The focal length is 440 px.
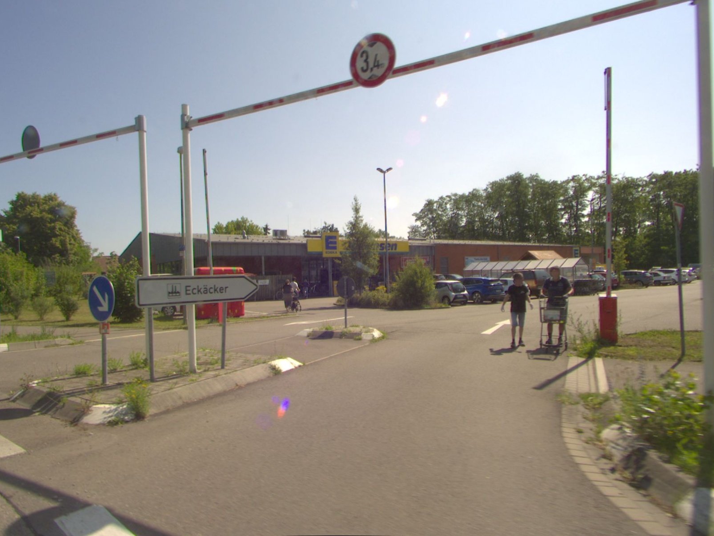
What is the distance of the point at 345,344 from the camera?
34.4 feet

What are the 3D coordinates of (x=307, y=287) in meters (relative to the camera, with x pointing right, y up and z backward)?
(-4.11, -1.54, -36.20)

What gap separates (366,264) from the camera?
93.6ft

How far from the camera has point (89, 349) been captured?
30.9 feet

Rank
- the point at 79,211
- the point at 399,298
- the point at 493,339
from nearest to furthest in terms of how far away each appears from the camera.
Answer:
the point at 493,339, the point at 399,298, the point at 79,211

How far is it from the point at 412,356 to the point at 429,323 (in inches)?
266

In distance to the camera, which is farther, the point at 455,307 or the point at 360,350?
the point at 455,307

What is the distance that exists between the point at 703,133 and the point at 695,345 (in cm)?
821

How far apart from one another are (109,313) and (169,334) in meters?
7.16

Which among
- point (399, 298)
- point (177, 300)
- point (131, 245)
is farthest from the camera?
point (131, 245)

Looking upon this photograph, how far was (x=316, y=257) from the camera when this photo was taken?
4356cm

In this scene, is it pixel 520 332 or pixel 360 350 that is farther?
pixel 520 332

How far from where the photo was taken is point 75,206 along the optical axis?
51.2 metres

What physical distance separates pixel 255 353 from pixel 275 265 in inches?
1371

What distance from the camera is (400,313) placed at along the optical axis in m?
21.2

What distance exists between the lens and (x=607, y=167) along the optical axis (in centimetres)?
1017

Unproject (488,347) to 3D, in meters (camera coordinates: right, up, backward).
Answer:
(3.00, -1.74, -10.10)

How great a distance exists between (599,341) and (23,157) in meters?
12.7

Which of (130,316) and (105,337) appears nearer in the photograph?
(105,337)

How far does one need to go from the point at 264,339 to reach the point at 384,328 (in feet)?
12.8

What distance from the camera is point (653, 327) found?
44.5 feet

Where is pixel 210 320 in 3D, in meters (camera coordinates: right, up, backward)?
(-5.87, -2.04, -17.26)

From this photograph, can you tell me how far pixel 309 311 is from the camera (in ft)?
76.9
